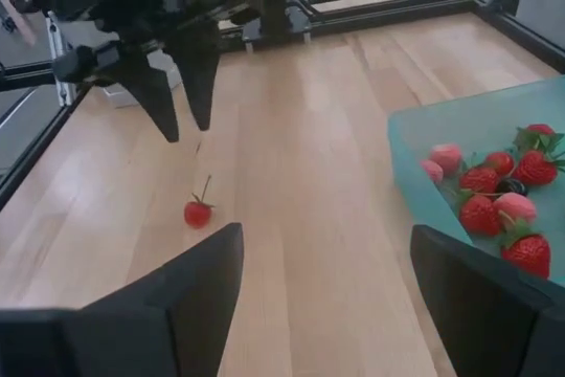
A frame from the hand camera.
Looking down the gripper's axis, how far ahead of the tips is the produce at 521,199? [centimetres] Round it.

16cm

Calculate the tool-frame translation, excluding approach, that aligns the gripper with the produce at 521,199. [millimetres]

169mm right, then 50mm down

